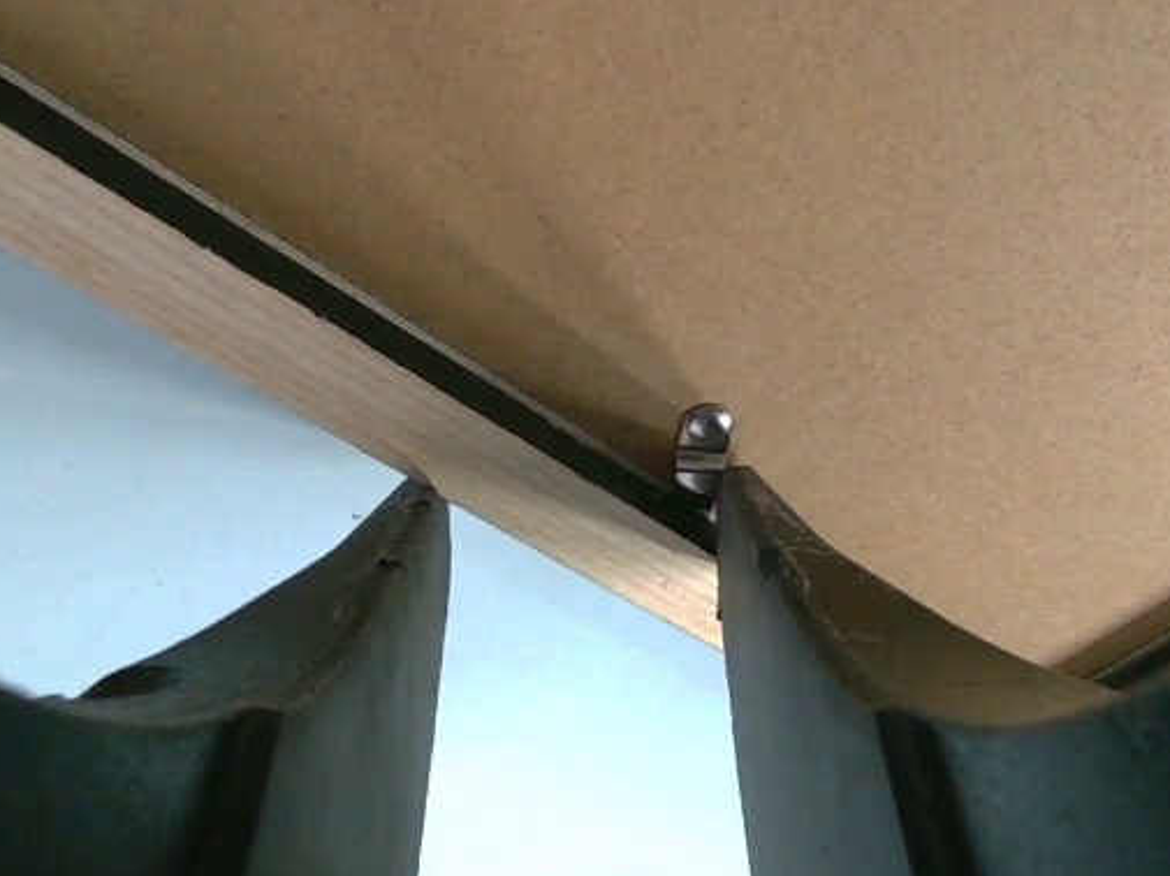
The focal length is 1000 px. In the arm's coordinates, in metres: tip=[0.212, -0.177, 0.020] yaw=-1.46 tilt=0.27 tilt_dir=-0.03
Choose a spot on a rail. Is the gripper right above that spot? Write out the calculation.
Rail: at (191, 249)
Going straight down, the gripper lands at: (589, 492)
Offset right in the picture ≈ -0.046 m
Offset up in the picture ≈ 0.046 m
Picture right, in the arm's axes = (cos(yaw), sin(yaw)) = (cos(-1.46), sin(-1.46)) = (0.111, -0.994)
Picture up, in the arm's axes = (-sin(yaw), cos(yaw)) = (0.994, 0.111)
Move = offset right * picture right + offset up * picture up = -0.046 * (0.111, -0.994) + 0.046 * (0.994, 0.111) = (0.041, 0.051) m
New position = tip + move = (0.212, -0.177) + (0.041, 0.051) = (0.253, -0.126) m
Length of the move = sqrt(0.041^2 + 0.051^2) = 0.065 m
Lined up (within 0.02 m)? 0.065 >= 0.02, so no
